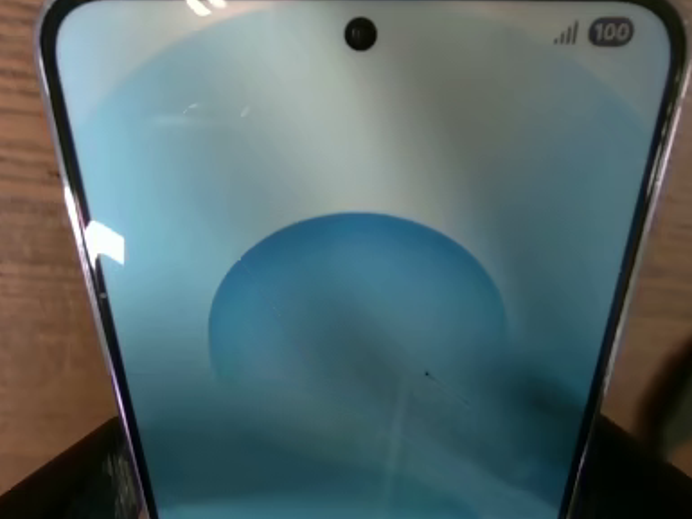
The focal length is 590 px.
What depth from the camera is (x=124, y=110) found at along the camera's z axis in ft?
0.21

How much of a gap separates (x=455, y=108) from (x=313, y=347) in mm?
36

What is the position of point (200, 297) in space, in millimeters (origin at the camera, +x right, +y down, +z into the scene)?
(-19, 5, 75)

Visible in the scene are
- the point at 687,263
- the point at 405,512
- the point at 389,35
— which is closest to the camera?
the point at 389,35

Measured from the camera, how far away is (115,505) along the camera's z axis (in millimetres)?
84

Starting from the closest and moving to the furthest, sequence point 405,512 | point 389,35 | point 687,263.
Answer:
point 389,35 < point 405,512 < point 687,263

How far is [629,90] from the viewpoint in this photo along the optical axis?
6.5 cm

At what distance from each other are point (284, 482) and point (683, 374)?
0.12 metres

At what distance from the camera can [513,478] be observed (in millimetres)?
88

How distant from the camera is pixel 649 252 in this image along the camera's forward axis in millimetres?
130

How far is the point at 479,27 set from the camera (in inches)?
2.39

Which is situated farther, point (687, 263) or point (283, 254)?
point (687, 263)

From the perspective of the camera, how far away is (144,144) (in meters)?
0.07

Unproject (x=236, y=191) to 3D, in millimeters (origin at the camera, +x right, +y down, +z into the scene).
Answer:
(-13, -8, 69)

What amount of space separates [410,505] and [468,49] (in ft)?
0.22

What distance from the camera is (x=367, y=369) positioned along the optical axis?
8.0cm

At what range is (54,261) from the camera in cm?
11.0

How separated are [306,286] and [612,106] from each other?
42 millimetres

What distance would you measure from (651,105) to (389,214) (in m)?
0.03

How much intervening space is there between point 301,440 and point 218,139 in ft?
0.15

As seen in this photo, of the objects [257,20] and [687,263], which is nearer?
[257,20]

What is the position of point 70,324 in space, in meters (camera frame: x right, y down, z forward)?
(-0.055, 0.013, 0.118)

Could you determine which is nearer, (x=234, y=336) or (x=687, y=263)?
(x=234, y=336)
